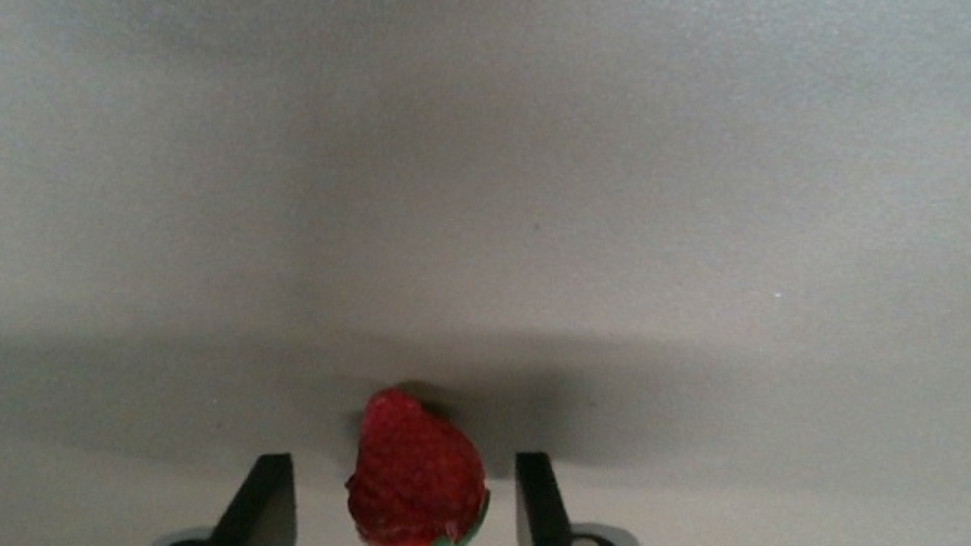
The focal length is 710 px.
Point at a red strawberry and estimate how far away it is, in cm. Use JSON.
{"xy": [416, 485], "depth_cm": 14.8}
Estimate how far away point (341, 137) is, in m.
0.140
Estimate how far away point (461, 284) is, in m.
0.152
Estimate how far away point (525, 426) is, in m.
0.167
